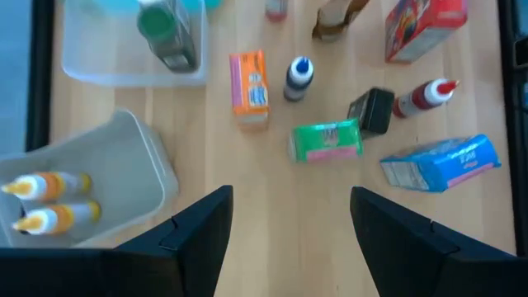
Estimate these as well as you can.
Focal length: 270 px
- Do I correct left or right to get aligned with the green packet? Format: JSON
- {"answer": "right"}
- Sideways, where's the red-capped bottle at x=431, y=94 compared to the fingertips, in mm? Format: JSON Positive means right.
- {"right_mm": 190}
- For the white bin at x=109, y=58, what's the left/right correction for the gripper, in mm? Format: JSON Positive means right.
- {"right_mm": -259}
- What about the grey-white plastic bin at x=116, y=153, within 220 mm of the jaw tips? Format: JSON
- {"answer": false}
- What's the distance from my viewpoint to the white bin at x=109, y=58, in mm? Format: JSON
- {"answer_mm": 416}
